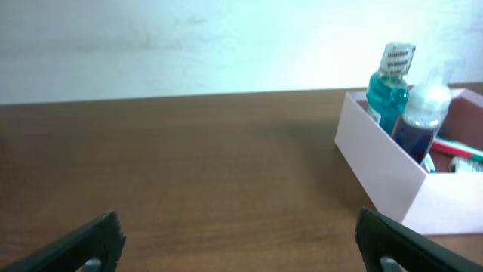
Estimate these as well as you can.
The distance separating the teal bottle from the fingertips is 27.9 centimeters.
